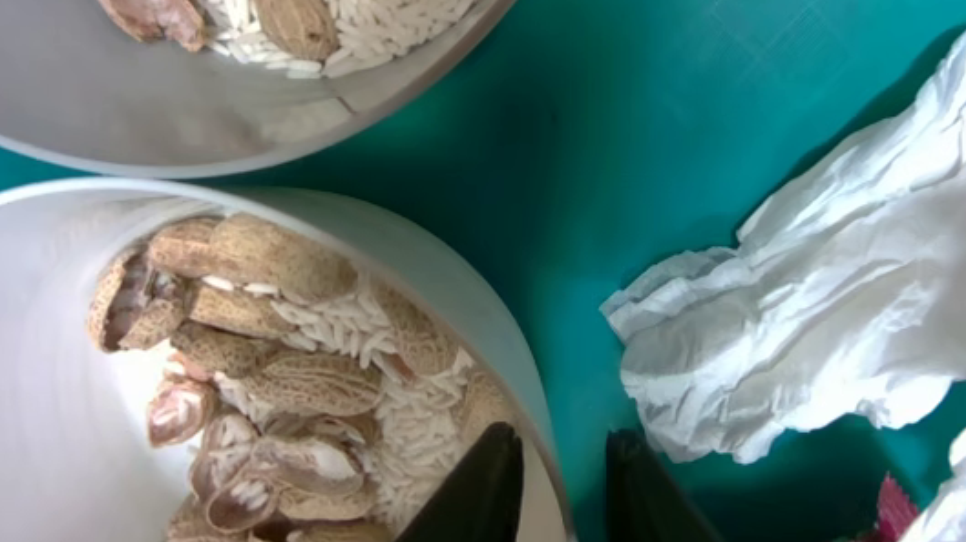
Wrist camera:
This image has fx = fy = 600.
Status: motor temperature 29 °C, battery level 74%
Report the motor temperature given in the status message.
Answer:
The motor temperature is 29 °C.
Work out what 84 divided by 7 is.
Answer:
84 divided by 7 is 12.
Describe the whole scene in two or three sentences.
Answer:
Two pale round containers sit on a teal surface, holding white rice-like grains along with peanuts and peanut shells. To the right lies a crumpled white piece of paper or tissue, with another white piece and something dark red near the bottom right corner. Two dark gripper fingers reach in from the bottom edge.
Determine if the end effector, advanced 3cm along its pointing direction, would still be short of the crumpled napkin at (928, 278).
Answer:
No.
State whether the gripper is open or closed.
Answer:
The gripper is open, with a gap between its two dark fingers.
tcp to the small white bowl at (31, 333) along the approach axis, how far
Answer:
1.8cm.
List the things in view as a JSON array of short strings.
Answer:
["two pale round containers", "peanuts and peanut shells", "white rice-like grains", "crumpled white paper or tissue", "dark red object", "two dark gripper fingers", "teal surface"]
